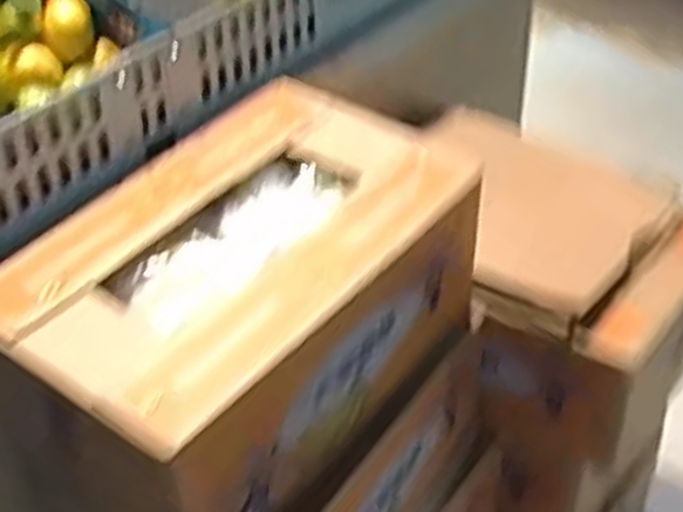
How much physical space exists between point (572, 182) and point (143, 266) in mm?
598

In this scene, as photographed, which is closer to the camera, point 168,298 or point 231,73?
point 168,298

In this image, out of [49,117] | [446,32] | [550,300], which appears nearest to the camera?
[49,117]

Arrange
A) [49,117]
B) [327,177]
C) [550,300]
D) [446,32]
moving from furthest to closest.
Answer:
1. [446,32]
2. [550,300]
3. [327,177]
4. [49,117]

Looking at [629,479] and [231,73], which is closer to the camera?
[231,73]

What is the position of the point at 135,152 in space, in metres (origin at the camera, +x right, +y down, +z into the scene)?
(-0.237, -0.118, 1.082)

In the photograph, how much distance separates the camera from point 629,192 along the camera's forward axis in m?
1.227

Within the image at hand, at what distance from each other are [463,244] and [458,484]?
36.0 cm

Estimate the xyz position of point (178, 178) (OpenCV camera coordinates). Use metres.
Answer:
(-0.179, -0.085, 1.034)

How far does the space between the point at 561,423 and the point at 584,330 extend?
158 millimetres

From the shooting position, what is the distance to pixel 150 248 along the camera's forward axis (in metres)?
0.987

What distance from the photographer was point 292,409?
90.9cm

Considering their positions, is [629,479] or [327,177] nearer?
[327,177]

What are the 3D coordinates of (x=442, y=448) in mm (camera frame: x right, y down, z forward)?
(128, 245, 1193)

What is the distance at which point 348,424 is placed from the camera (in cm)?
100.2

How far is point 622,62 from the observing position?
2.786 metres

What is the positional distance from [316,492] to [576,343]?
1.214 feet

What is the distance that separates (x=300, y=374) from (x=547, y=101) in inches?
84.66

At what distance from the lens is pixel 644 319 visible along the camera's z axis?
1102 millimetres

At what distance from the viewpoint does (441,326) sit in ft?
3.593

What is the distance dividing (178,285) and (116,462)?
8.87 inches

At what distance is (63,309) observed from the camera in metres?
0.919

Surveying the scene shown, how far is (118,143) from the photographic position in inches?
41.59
